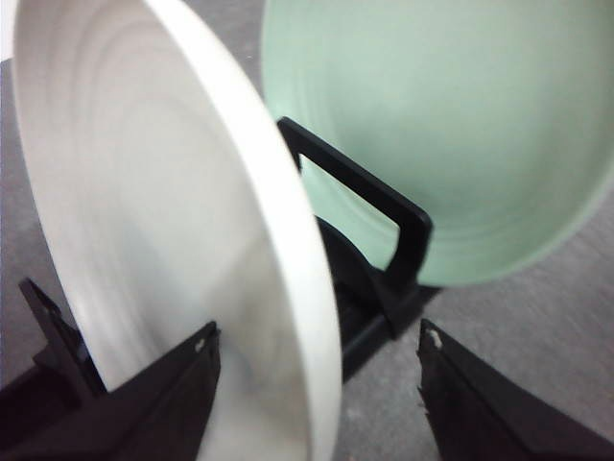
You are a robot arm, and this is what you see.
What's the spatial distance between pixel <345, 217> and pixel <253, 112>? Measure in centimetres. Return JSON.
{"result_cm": 18.1}

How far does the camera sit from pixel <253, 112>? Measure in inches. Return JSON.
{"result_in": 3.6}

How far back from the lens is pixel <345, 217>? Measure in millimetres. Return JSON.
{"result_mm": 270}

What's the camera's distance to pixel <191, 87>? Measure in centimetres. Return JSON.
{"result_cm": 13.9}

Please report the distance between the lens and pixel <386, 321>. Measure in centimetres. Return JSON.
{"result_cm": 23.5}

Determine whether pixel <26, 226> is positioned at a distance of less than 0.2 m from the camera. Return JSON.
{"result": false}

